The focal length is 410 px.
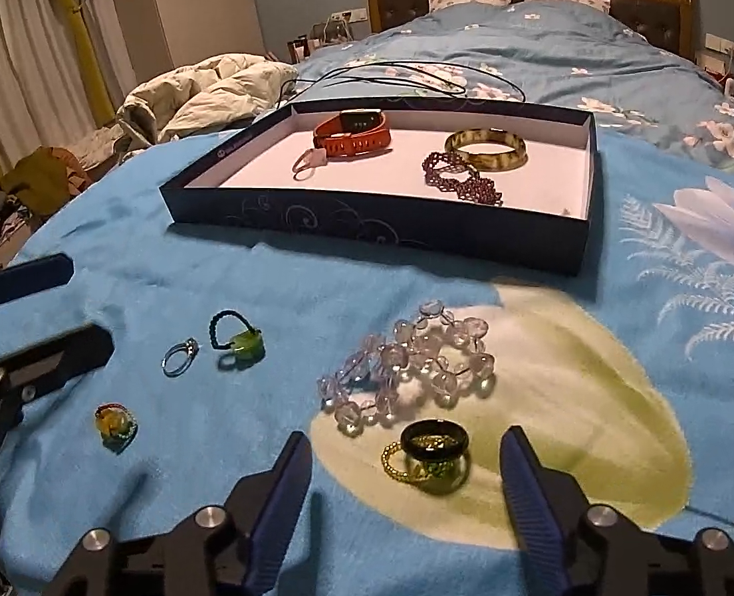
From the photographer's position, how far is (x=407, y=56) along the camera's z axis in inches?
34.48

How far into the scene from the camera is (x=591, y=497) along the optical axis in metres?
0.103

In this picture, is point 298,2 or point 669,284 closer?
point 669,284

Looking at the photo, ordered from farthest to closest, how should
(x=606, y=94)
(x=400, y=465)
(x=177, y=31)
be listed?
(x=177, y=31)
(x=606, y=94)
(x=400, y=465)

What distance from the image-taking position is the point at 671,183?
23.4 cm

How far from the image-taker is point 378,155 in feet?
1.039

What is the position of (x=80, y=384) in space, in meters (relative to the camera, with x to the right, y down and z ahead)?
(-0.165, 0.044, 0.187)

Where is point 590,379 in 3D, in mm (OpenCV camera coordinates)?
(84, 29, 136)

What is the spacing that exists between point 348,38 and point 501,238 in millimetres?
2653

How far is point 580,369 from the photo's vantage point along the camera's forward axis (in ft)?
0.460

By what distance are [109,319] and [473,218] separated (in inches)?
8.78

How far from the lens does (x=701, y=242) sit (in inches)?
7.19

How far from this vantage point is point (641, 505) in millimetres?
95

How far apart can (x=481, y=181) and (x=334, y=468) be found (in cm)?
19.9

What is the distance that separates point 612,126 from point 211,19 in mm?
2652

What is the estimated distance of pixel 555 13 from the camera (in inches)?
52.44

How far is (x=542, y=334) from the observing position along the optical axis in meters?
0.157

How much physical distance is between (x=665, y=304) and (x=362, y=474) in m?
0.157

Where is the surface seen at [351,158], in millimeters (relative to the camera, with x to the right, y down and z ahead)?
(-14, -115, 323)

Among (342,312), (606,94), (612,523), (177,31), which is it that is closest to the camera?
(612,523)

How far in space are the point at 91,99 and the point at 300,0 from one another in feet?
4.966

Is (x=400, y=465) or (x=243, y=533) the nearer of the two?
(x=243, y=533)
